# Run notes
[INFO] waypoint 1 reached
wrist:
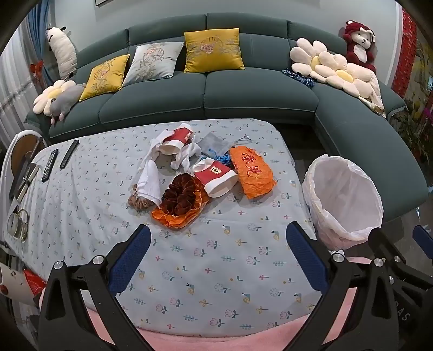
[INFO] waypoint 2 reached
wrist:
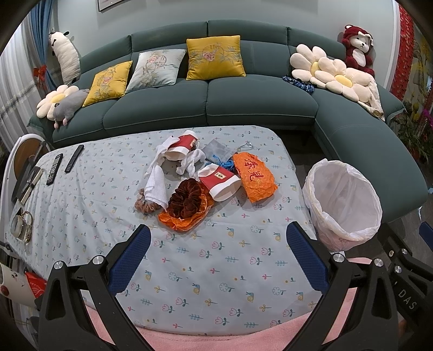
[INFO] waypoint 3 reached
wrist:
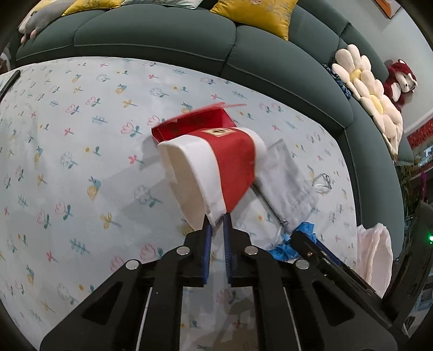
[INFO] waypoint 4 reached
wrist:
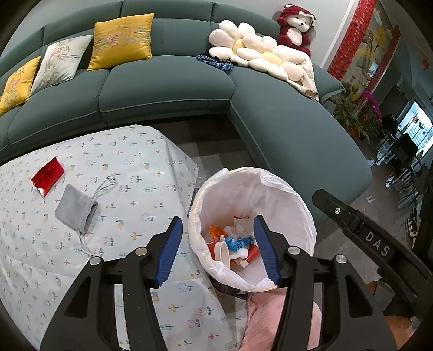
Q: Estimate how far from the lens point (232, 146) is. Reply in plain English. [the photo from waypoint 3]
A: Approximately 4.5 in.
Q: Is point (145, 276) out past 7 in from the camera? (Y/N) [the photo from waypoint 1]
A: Y
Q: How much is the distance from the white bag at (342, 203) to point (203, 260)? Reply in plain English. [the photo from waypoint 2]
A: I'd say 18.8 in.
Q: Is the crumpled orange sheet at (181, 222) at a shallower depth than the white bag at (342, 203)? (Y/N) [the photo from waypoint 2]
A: Y
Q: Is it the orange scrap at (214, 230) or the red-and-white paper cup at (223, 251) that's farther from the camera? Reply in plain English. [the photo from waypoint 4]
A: The orange scrap.
